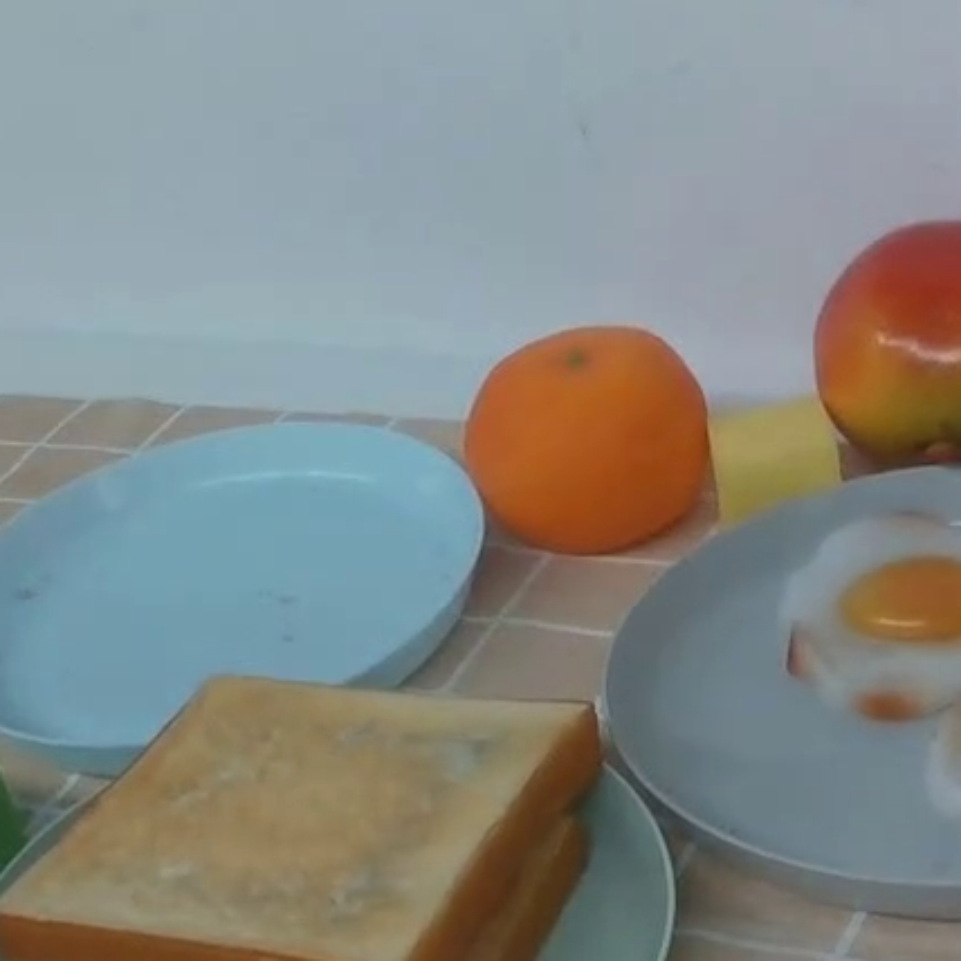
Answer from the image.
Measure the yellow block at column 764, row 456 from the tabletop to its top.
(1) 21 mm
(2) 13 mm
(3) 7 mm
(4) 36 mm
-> (4) 36 mm
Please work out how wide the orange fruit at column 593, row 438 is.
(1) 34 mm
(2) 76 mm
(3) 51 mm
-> (2) 76 mm
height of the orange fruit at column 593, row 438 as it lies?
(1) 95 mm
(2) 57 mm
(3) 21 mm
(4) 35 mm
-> (2) 57 mm
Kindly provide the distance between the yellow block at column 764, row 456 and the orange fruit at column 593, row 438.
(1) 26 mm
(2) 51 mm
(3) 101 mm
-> (2) 51 mm
